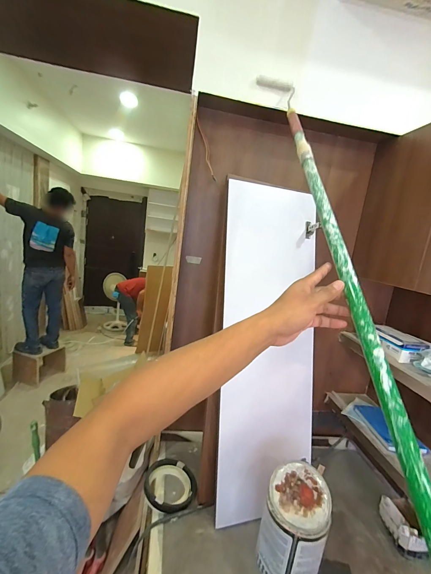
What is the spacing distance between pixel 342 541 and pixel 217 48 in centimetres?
154.6

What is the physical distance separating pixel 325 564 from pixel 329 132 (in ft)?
4.454

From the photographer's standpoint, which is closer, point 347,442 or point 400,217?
point 400,217

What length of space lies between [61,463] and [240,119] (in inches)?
40.96

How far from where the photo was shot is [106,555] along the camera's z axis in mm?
1312

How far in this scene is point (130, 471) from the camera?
1241 mm

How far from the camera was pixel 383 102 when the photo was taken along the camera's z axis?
945 millimetres

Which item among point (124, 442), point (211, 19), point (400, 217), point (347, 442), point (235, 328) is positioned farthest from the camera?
point (347, 442)

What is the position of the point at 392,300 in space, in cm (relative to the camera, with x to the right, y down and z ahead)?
(76.1, 5.7, 113.2)

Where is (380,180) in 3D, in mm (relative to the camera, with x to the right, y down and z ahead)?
(605, -388, 962)

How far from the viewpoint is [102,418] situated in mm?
293

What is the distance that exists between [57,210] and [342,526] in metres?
2.919

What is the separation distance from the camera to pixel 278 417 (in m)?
0.894

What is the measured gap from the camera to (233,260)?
868mm

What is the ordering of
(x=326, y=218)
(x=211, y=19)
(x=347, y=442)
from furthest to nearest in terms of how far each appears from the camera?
(x=347, y=442) > (x=211, y=19) > (x=326, y=218)

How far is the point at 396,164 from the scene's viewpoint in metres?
0.896

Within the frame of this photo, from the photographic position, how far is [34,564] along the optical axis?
192 mm

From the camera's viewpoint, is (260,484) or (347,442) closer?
(260,484)

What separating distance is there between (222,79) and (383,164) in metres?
0.637

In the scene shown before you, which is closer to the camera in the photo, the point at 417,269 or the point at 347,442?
the point at 417,269

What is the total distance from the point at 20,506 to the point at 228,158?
99.2 centimetres

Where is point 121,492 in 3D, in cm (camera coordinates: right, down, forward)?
(-48.5, 106.8, 136.4)

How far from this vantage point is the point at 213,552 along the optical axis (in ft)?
2.441
